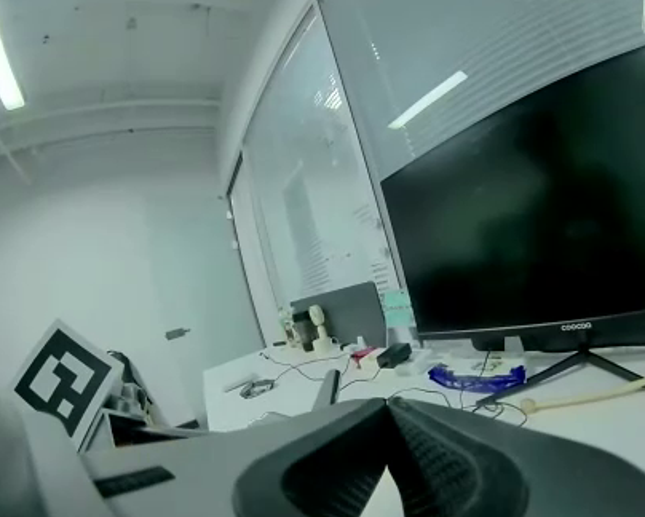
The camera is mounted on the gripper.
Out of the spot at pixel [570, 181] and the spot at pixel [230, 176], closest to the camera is the spot at pixel [570, 181].
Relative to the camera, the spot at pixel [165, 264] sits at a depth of 2.41 metres.
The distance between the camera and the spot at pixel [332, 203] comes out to 1.01 metres.
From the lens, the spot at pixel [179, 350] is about 2.25 metres away.
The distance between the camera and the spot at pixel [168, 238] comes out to 2.48 metres.
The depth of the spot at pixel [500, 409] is 0.26 metres.
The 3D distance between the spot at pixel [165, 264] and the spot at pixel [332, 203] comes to 2.18 metres.
